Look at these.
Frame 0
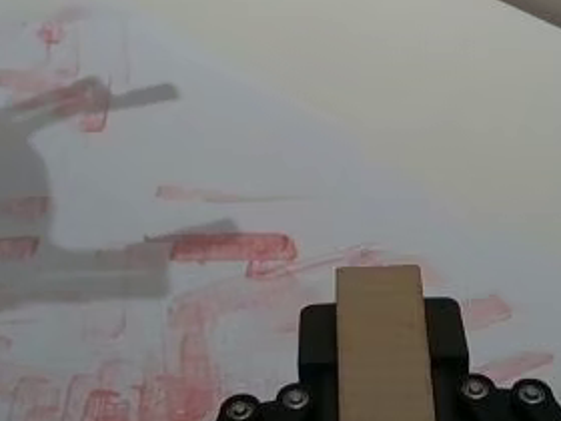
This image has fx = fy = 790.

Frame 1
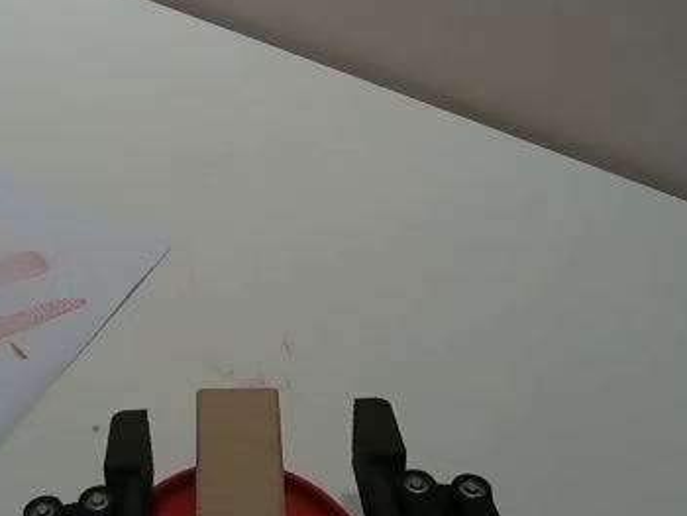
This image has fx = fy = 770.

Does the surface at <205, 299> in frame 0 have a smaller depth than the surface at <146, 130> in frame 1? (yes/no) Yes.
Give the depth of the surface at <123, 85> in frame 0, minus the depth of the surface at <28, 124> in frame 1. 5.0 cm.
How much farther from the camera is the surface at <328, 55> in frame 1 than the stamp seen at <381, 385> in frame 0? 24.4 cm.
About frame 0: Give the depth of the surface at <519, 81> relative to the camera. 35.2 cm.
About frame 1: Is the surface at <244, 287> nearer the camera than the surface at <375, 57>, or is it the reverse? The surface at <244, 287>.
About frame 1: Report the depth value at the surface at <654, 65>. 34.5 cm.
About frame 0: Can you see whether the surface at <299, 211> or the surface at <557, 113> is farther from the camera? The surface at <557, 113>.
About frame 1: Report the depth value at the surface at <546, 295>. 28.2 cm.
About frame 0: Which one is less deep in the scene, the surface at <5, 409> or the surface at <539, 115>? The surface at <5, 409>.
